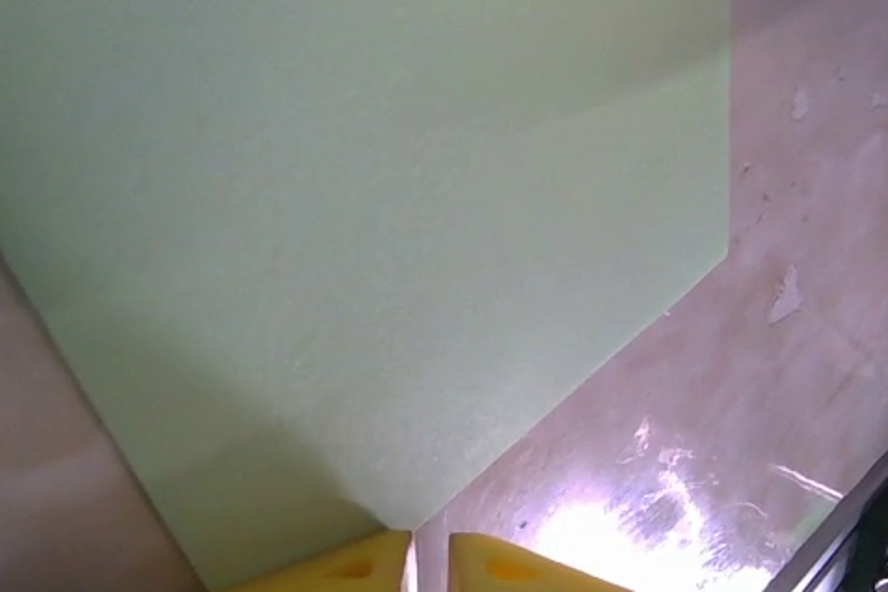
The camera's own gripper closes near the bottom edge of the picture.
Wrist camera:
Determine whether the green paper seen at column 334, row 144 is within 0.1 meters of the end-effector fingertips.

yes

